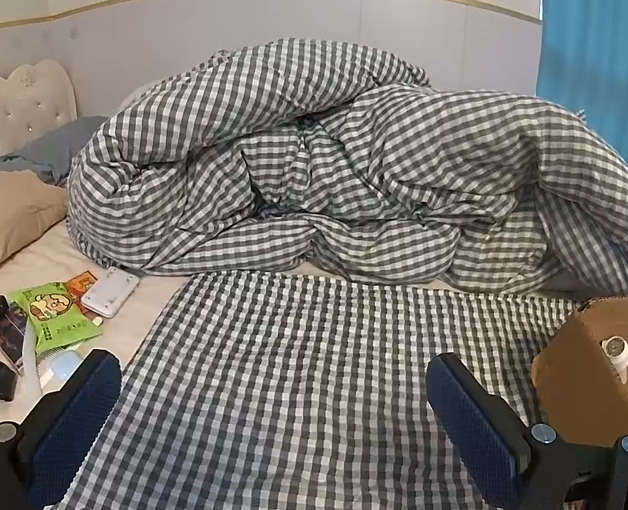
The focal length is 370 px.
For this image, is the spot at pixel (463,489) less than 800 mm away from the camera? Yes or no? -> yes
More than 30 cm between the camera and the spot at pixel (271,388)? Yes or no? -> yes
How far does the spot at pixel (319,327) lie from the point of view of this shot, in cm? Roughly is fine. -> ~55 cm
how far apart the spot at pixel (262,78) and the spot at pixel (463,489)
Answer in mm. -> ~594 mm
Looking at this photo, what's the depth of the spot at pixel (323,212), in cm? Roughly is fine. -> ~65 cm
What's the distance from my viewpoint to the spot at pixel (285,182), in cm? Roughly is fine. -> ~62 cm
